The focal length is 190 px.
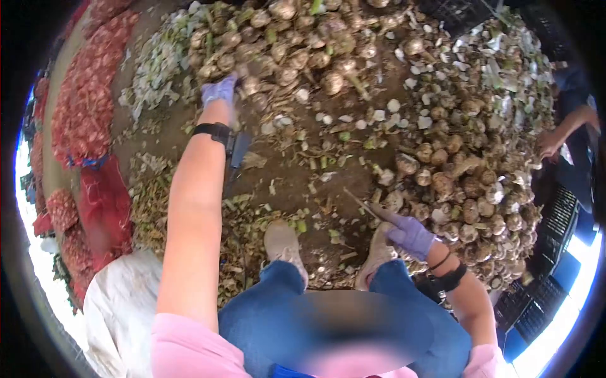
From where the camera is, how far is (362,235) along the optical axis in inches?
20.64

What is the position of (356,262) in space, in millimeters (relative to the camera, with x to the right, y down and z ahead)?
(139, 231, 556)

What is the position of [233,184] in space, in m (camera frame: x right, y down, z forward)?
(-0.214, -0.009, 0.503)

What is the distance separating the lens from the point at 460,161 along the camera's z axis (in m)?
0.353

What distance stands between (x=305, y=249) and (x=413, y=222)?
0.325 m

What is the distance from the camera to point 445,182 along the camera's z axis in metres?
0.347

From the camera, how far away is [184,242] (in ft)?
0.554

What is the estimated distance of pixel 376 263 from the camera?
0.452 m

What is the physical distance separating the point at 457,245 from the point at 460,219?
0.085 m

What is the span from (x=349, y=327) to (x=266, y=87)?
508 millimetres

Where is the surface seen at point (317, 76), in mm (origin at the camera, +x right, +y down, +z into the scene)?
(14, -252, 388)

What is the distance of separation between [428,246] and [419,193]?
174mm

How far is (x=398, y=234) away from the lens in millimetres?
323

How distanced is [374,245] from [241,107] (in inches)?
20.37

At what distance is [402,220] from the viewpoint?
0.337m

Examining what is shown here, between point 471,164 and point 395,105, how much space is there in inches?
9.01

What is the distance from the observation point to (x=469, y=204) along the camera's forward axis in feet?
1.082

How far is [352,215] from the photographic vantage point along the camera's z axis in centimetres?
50.8
